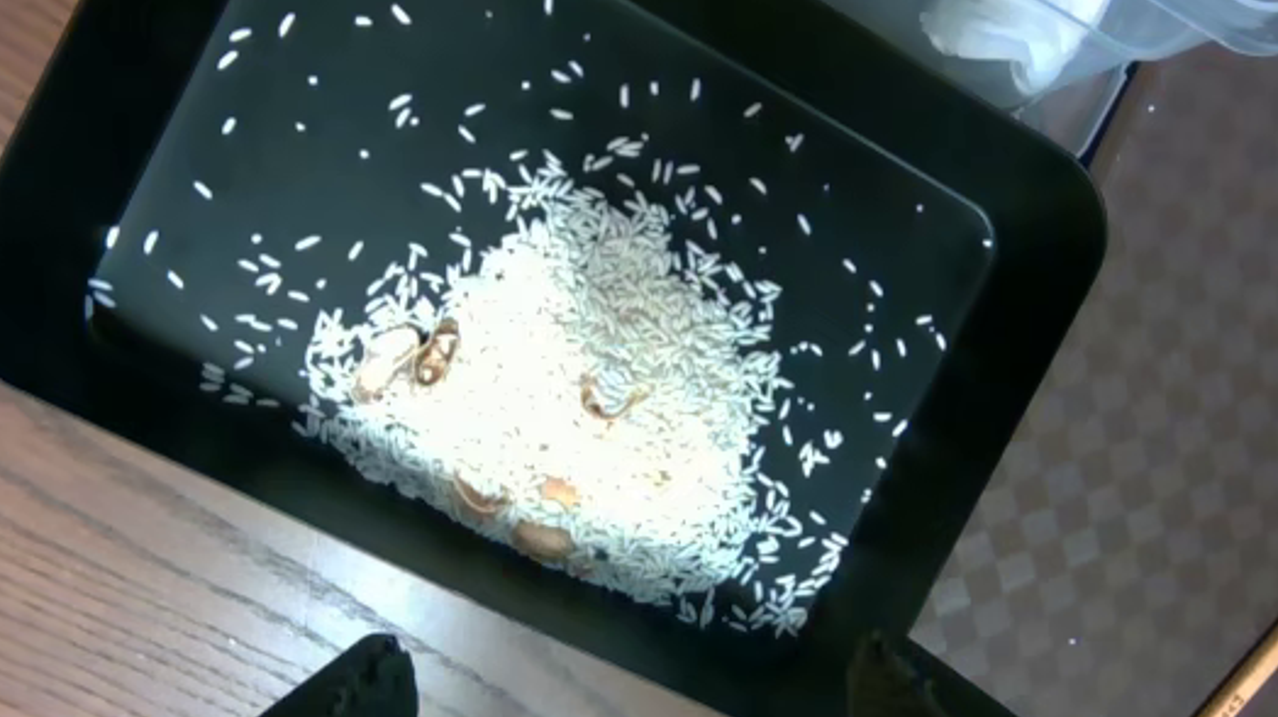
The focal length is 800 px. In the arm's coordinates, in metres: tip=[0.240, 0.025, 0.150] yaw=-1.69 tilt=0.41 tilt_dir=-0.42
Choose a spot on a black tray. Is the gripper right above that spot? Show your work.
Black tray: at (1006, 193)
Spot straight below the gripper: (559, 470)
Offset right in the picture ≈ 0.138 m
Offset up in the picture ≈ 0.087 m
Picture right, in the arm's axes = (cos(yaw), sin(yaw)) = (cos(-1.69), sin(-1.69)) = (-0.119, -0.993)
Picture up, in the arm's axes = (-sin(yaw), cos(yaw)) = (0.993, -0.119)
Move = offset right × picture right + offset up × picture up = 0.138 × (-0.119, -0.993) + 0.087 × (0.993, -0.119) = (0.070, -0.147) m
Target = tip + move = (0.240, 0.025) + (0.070, -0.147) = (0.310, -0.122) m
Distance to move = √(0.070² + (-0.147)²) = 0.163 m
Lined up (within 0.02 m)? 0.163 ≥ 0.02, so no
